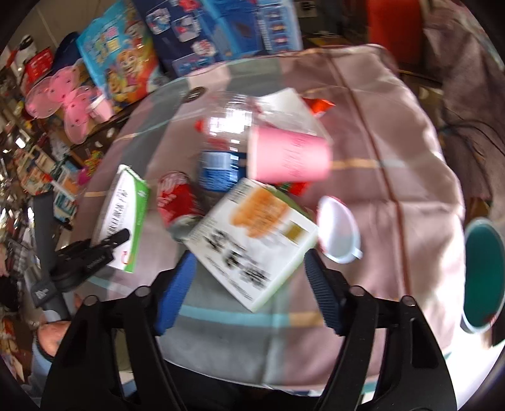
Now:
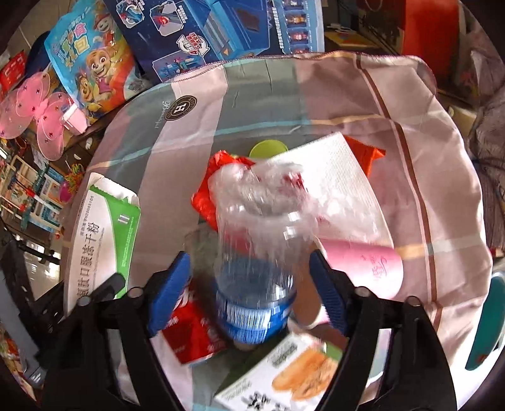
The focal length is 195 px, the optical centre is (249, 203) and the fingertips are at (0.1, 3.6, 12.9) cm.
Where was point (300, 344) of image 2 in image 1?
[253, 184]
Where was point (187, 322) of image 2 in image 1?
[180, 196]
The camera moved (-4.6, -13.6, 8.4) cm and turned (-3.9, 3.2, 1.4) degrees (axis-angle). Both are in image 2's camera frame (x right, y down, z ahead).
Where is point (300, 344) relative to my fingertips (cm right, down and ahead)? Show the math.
Match in image 1: (253, 184)
Lens distortion: too large to triangulate
Estimated depth ≈ 11.2 cm
Right of the camera ≈ 3.7 cm
Down from the camera ≈ 10.3 cm
Offset = (right, down, depth) - fingertips = (3.7, 10.3, 11.2) - (0.1, 3.6, 12.9) = (3.6, 6.7, -1.7) cm
Between the fingers? no
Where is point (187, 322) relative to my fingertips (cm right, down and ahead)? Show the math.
Match in image 1: (180, 196)
Lens distortion: too large to triangulate
Estimated depth ≈ 15.1 cm
Right of the camera ≈ -5.8 cm
Down from the camera ≈ 11.0 cm
Offset = (right, down, depth) - fingertips = (-5.8, 11.0, 15.1) - (0.1, 3.6, 12.9) = (-5.9, 7.4, 2.2) cm
Between the fingers? no
